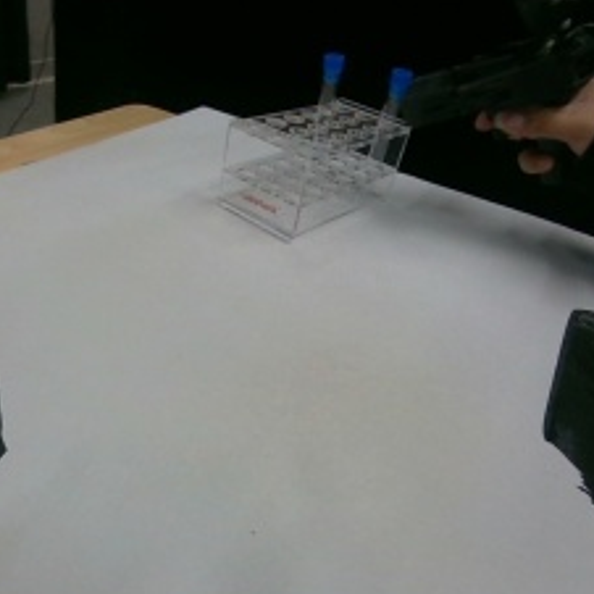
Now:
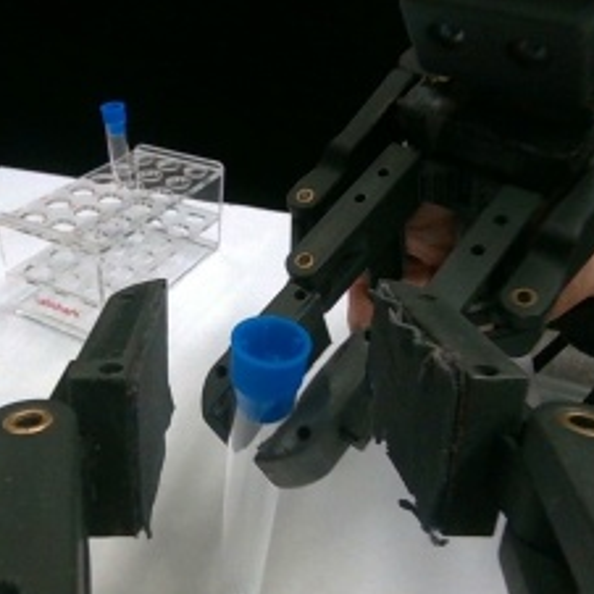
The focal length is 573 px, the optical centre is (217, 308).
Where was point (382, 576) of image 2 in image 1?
[501, 431]
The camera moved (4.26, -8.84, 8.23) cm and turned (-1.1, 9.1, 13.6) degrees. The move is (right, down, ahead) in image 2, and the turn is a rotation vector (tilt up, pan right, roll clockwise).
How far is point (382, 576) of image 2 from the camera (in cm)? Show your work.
Match in image 1: (501, 431)
Lens distortion: small
Without the rotation = (501, 431) rotated by (1.1, -9.1, -13.6) degrees = (413, 357)
Disparity in y = 357 − 576 = -219 px
Pixels from centre = 357 − 308 = 49 px
Depth = (focal length × move down − pixels from centre × move ahead) / disparity = (573 × (-8.84) − 49 × 8.23) / (-219) = (-5065.32 − 403.27) / (-219) = -5468.59 / (-219) = 25.0 cm
